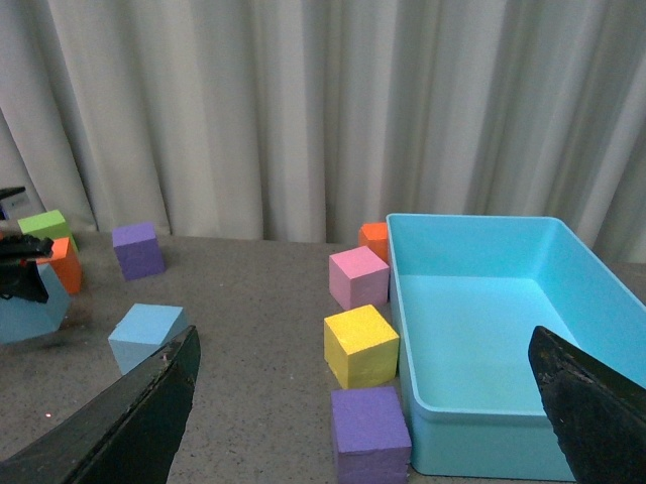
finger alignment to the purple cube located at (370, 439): 0.029 meters right, 0.217 meters down
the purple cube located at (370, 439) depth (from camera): 0.313 meters
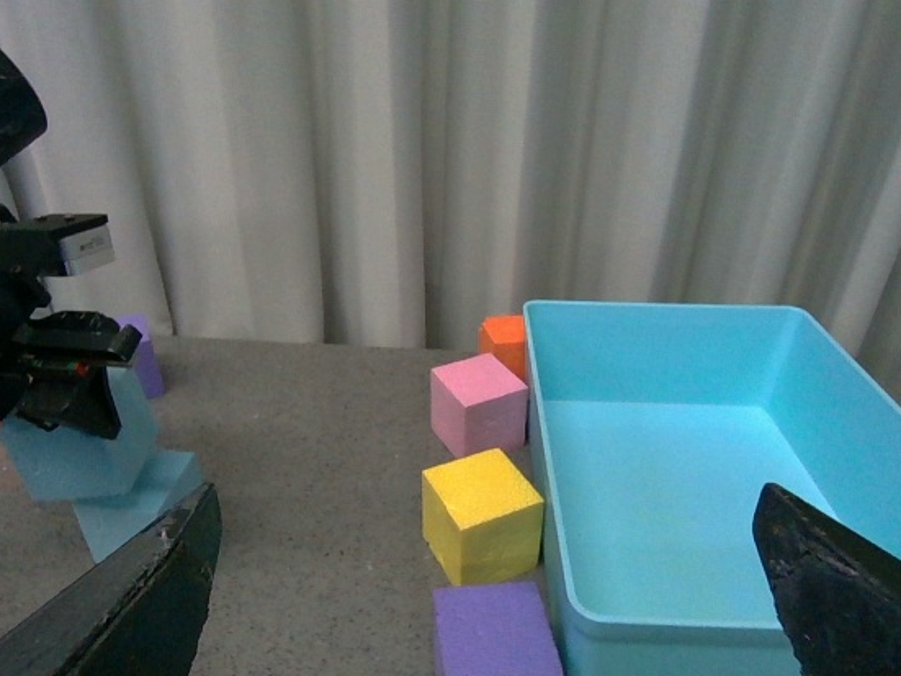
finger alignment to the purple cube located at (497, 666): 0.029 meters right, 0.216 meters down
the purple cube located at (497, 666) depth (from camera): 0.312 meters
